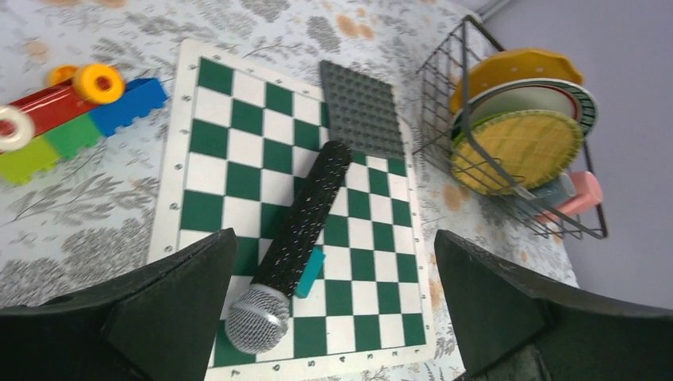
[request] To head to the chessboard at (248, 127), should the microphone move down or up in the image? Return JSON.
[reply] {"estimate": "up"}
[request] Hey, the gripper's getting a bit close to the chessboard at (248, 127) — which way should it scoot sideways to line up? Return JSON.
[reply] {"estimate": "left"}
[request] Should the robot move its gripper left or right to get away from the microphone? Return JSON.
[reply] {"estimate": "right"}
